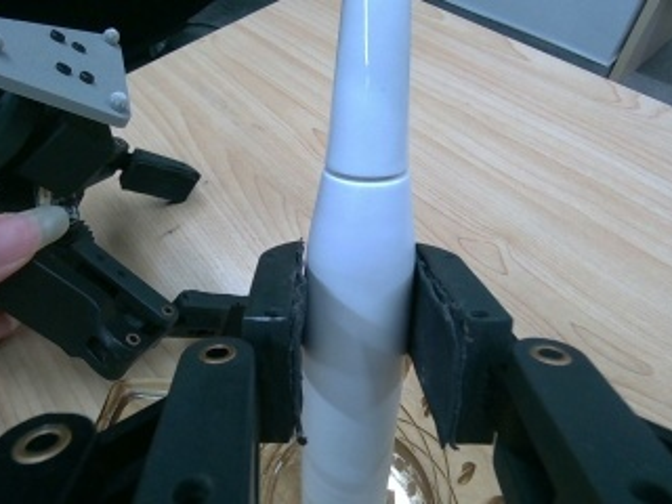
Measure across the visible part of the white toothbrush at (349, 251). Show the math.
Actual size ≈ 2.1 cm
Endpoints: (307, 250), (415, 253)
Size in pixels = sqrt((415 - 307)^2 + (253 - 250)^2) = 108 px
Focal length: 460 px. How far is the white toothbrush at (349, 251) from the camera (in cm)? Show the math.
Distance = focal length * actual size / size in pixels = 460 * 2.1 / 108 = 8.9 cm
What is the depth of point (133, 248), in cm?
26.1
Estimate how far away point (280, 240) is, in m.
0.258
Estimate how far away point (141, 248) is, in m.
0.261
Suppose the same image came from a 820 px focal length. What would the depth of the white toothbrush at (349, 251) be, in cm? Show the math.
Distance = focal length * actual size / size in pixels = 820 * 2.1 / 108 = 15.9 cm
